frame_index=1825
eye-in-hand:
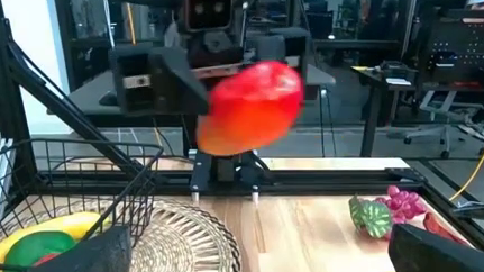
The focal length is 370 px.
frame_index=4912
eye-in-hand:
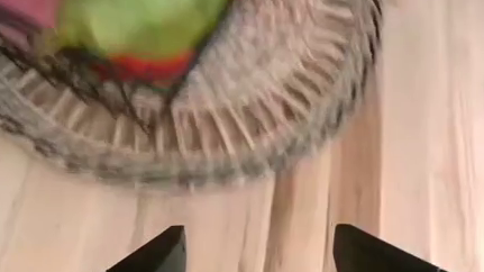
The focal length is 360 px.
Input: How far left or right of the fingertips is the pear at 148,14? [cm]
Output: 4.6 cm left
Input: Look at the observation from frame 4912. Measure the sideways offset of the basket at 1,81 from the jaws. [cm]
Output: 18.0 cm left
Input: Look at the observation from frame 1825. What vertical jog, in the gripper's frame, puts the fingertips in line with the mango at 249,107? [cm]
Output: 0.9 cm up
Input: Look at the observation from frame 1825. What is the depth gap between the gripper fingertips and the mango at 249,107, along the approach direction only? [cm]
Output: 16.9 cm
